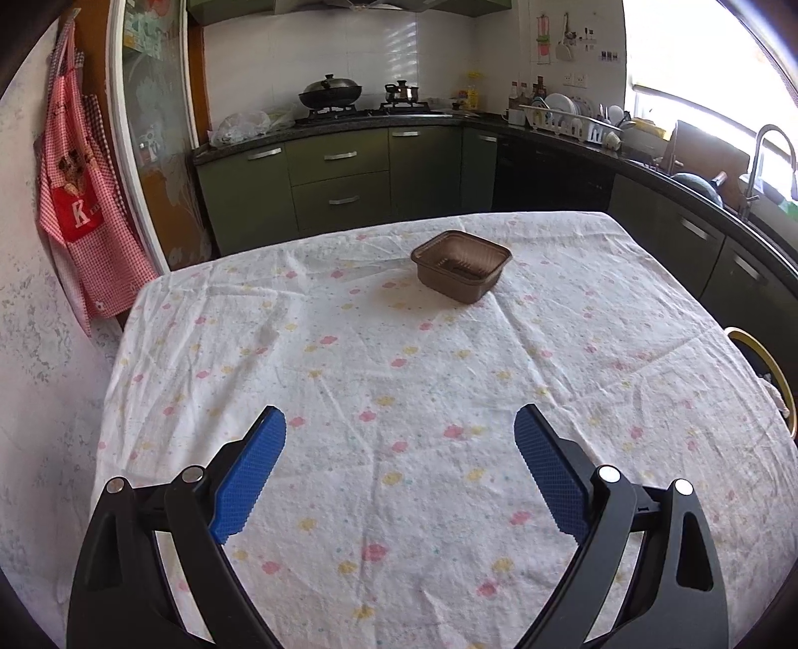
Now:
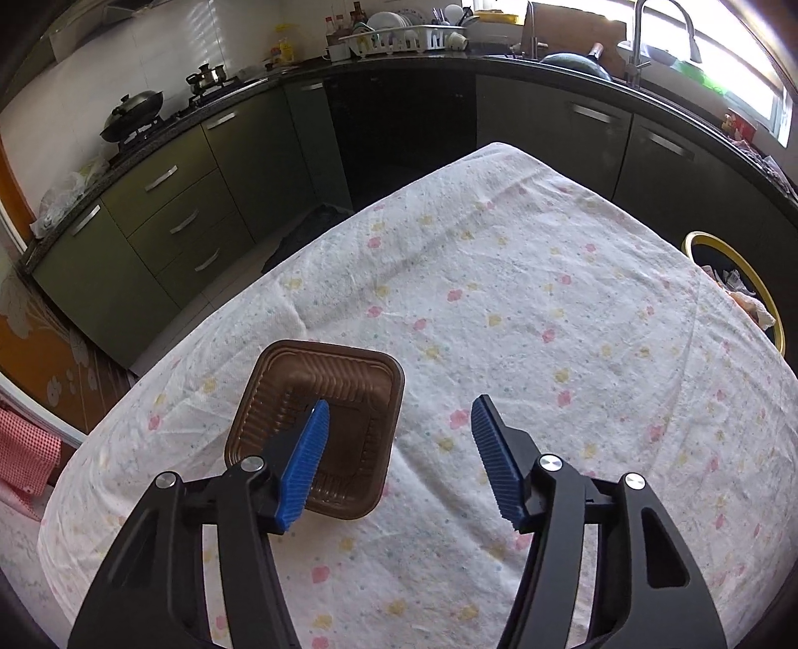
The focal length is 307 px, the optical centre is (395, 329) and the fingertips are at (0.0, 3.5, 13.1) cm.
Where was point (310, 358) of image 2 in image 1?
[467, 244]
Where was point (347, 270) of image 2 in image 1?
[496, 227]
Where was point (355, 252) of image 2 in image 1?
[502, 222]
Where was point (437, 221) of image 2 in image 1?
[548, 230]
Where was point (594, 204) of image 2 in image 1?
[650, 262]
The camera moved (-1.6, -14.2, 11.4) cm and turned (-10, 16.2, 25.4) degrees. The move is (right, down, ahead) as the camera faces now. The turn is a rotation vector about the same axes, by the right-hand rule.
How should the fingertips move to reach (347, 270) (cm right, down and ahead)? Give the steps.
Same point in image 1: (496, 227)
Lens distortion: too large to triangulate
Depth ≈ 17.6 cm
Right of the camera = (x - centre x) · depth / focal length = (347 - 395) · 17.6 / 307 = -2.8 cm
Down from the camera = (y - centre y) · depth / focal length = (270 - 329) · 17.6 / 307 = -3.4 cm
Offset = (right, down, depth) - fingertips = (-2.8, -3.4, 17.6) - (0.0, 3.5, 13.1) = (-2.8, -6.9, 4.5) cm
Between the fingers? no
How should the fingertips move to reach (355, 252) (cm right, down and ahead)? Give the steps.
Same point in image 1: (502, 222)
Lens distortion: too large to triangulate
Depth ≈ 18.0 cm
Right of the camera = (x - centre x) · depth / focal length = (355 - 395) · 18.0 / 307 = -2.3 cm
Down from the camera = (y - centre y) · depth / focal length = (252 - 329) · 18.0 / 307 = -4.5 cm
Offset = (right, down, depth) - fingertips = (-2.3, -4.5, 18.0) - (0.0, 3.5, 13.1) = (-2.3, -8.0, 4.9) cm
Between the fingers? no
